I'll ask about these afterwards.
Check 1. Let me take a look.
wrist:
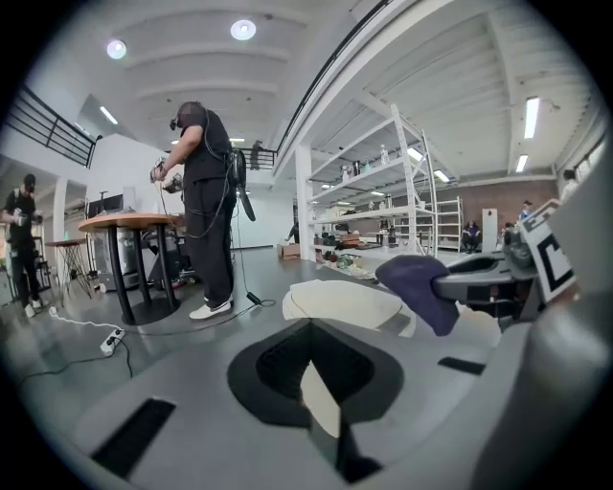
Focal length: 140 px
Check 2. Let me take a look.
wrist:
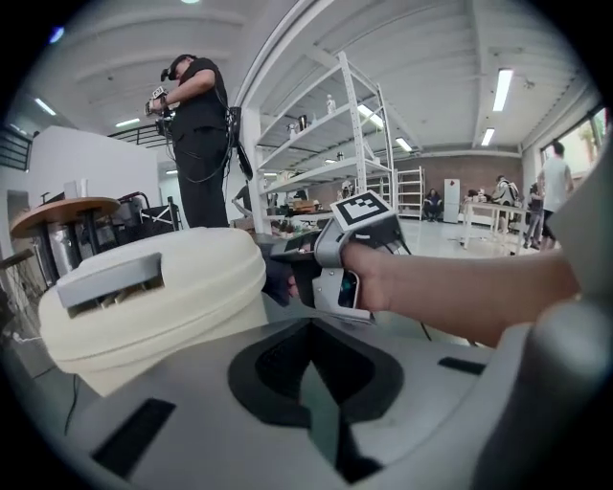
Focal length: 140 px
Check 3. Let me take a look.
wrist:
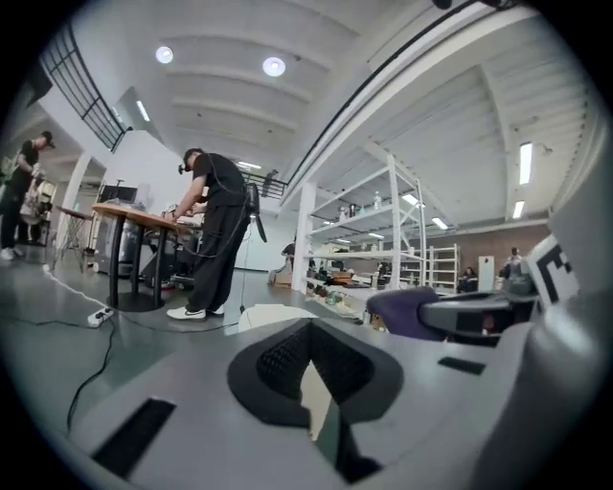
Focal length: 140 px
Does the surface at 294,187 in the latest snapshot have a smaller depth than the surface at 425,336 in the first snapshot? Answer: no
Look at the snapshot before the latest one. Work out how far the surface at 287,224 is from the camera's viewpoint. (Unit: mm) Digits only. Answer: 2528
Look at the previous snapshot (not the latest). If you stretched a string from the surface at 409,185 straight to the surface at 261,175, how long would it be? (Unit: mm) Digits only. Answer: 5417
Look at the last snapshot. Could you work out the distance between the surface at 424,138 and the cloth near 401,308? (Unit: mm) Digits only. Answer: 2833
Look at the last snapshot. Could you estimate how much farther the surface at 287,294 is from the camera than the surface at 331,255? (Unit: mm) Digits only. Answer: 388
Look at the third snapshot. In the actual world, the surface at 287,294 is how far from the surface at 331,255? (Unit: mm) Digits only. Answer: 1038
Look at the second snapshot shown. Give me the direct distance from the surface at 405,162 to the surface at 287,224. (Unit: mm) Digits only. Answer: 5567
